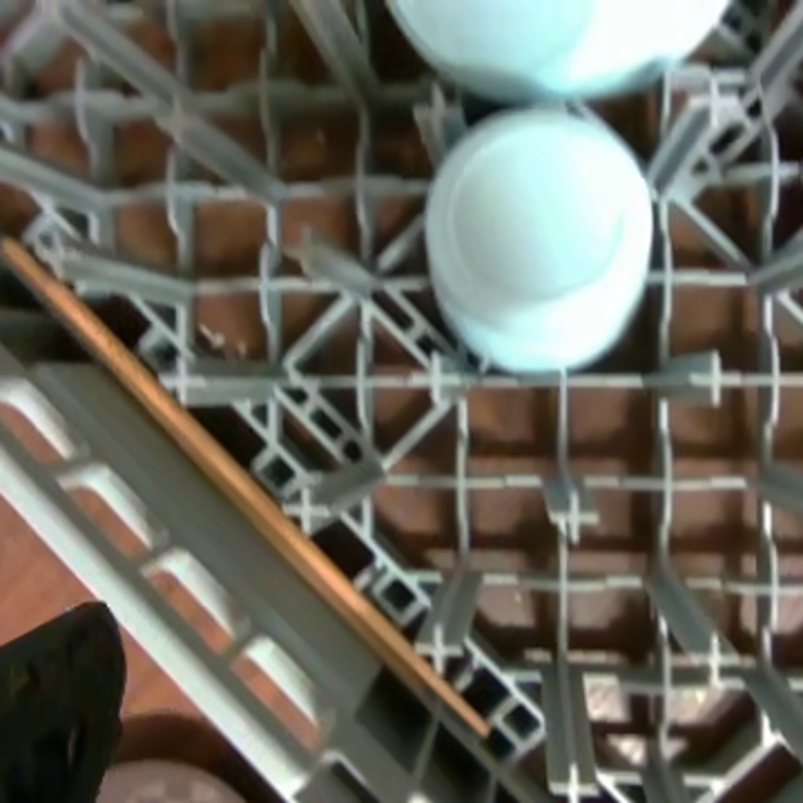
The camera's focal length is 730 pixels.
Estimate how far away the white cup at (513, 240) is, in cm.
18.3
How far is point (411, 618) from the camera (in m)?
0.291
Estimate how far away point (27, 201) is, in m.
0.308
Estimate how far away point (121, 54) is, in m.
0.238
